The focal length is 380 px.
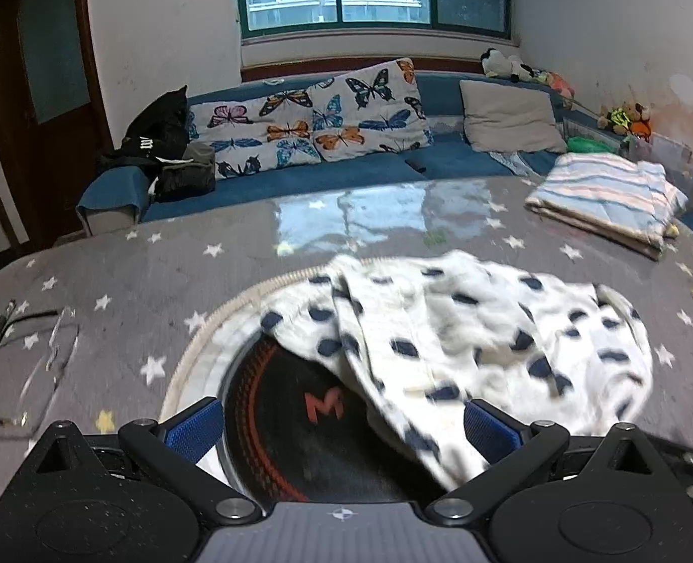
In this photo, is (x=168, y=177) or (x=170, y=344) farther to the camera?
(x=168, y=177)

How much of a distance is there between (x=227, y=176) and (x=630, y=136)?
193.0cm

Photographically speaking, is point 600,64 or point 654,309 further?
point 600,64

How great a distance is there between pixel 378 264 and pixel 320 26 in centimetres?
252.6

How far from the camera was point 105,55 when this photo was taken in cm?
140.2

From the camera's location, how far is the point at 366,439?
212 millimetres

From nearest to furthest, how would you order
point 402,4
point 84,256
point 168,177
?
1. point 84,256
2. point 168,177
3. point 402,4

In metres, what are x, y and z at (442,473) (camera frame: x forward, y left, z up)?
(0.148, -0.043, -0.086)

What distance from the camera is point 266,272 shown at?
355 mm

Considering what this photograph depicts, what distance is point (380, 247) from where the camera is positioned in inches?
14.90

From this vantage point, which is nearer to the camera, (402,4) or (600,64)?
(600,64)

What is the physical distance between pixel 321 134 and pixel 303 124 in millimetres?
97

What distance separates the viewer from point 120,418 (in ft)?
0.720

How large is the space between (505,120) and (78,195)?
8.406ft

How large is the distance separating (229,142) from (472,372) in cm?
163.5

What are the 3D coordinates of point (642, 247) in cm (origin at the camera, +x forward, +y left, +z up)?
(35.6, -36.7, 5.1)

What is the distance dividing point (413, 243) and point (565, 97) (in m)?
2.249

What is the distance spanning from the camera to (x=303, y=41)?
6.657ft

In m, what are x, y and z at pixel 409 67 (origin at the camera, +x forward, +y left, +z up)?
(1.633, -0.309, 1.077)

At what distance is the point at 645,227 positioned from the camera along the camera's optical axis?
348mm

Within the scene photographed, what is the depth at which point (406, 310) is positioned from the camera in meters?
0.254

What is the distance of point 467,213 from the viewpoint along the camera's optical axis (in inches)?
17.30

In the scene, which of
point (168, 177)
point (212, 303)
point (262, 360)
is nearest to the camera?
point (262, 360)
